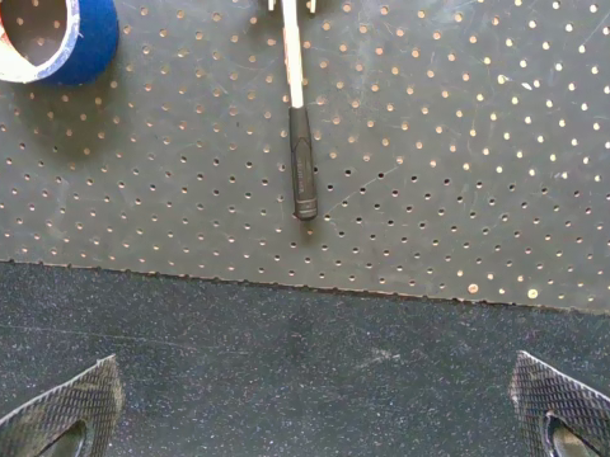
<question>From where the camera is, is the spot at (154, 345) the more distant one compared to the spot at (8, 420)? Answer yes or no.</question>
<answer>yes</answer>
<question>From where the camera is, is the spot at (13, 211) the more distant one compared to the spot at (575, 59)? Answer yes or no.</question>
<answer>yes</answer>
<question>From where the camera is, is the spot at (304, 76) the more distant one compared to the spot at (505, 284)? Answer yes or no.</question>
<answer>no</answer>
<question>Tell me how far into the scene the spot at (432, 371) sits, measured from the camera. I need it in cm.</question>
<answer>That's 29.0 cm.</answer>
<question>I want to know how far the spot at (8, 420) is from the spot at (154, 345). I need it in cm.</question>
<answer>My estimate is 24.3 cm.</answer>
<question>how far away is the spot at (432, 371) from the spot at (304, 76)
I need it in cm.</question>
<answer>Best guess: 22.9 cm.</answer>
